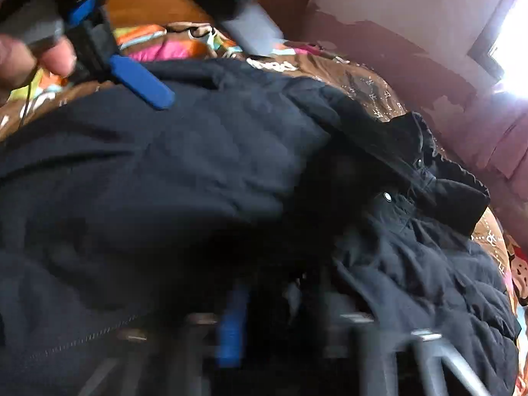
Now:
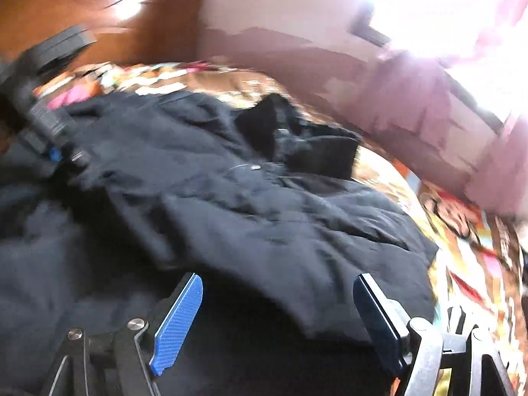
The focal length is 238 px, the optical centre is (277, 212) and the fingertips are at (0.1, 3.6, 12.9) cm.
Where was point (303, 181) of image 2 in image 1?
[434, 232]
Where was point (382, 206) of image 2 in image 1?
[495, 282]
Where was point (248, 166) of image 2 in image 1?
[383, 196]
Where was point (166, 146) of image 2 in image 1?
[298, 151]
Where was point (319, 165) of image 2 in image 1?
[446, 213]
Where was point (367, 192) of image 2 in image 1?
[483, 257]
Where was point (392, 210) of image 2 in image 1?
[500, 288]
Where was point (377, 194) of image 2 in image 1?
[490, 263]
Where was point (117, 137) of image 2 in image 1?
[243, 125]
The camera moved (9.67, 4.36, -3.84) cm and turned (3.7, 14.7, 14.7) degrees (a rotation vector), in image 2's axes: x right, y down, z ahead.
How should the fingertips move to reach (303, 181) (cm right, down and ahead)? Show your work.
Same point in image 1: (434, 232)
Lens distortion: too large to triangulate
Depth: about 33.5 cm
Right of the camera = (x - centre x) * depth / focal length = (303 - 277) * 33.5 / 238 = 3.7 cm
Down from the camera = (y - centre y) * depth / focal length = (181 - 212) * 33.5 / 238 = -4.4 cm
From the fingertips = (right, down, depth) - fingertips = (3.7, -4.4, 33.5) - (0.1, 3.6, 12.9) = (3.6, -8.0, 20.6) cm
If I closed now, would that point be between the fingertips? no
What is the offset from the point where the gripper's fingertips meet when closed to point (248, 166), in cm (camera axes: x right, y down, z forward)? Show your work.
Same point in image 1: (383, 196)
Lens distortion: too large to triangulate
Depth: about 33.0 cm
Right of the camera: about -4.2 cm
Down from the camera: about -6.5 cm
From the fingertips = (right, down, depth) - fingertips = (-4.2, -6.5, 33.0) - (0.1, 3.6, 12.9) = (-4.3, -10.1, 20.1) cm
If I closed now, would that point be between the fingertips? no
